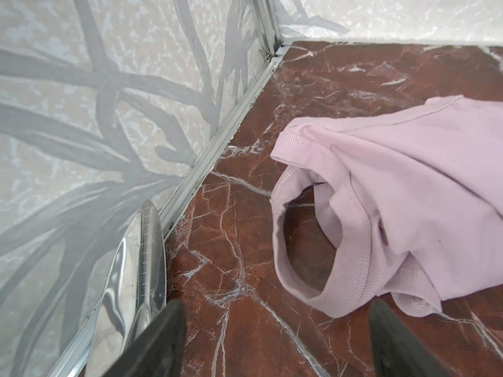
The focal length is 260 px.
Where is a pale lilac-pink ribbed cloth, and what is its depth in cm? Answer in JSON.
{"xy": [452, 202], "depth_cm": 16.8}
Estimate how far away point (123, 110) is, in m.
0.302
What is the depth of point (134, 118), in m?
0.317
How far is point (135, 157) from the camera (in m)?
0.328
